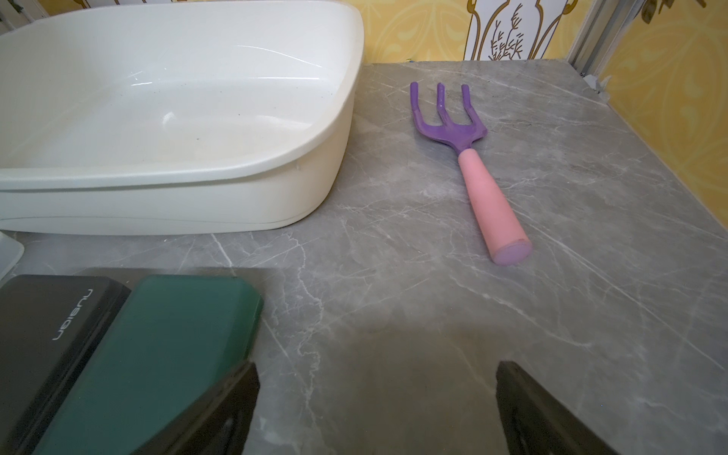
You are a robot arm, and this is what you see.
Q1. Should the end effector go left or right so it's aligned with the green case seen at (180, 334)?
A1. left

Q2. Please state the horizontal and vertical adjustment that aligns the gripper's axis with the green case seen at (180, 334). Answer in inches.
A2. 4.1 to the left; 0.9 down

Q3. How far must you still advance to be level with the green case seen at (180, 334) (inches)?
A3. 1.4

